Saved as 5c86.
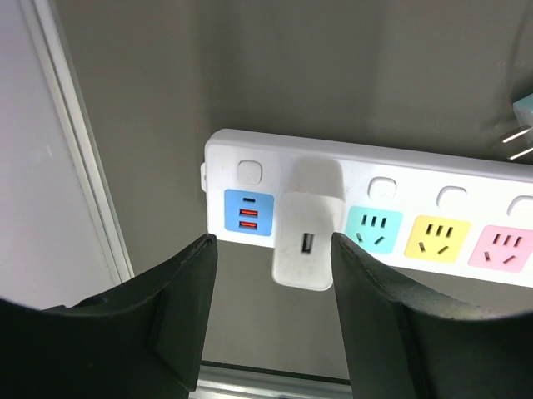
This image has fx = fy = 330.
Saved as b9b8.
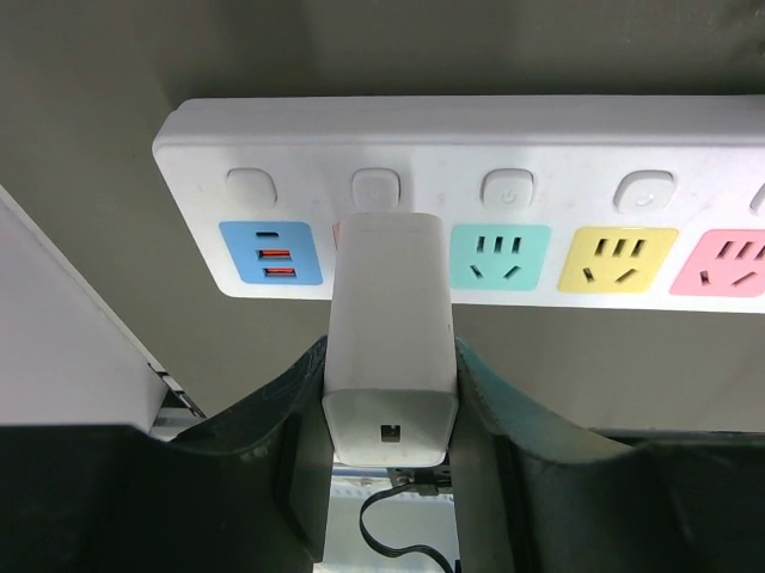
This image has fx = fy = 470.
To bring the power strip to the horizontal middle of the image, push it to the left.
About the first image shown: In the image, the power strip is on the right.
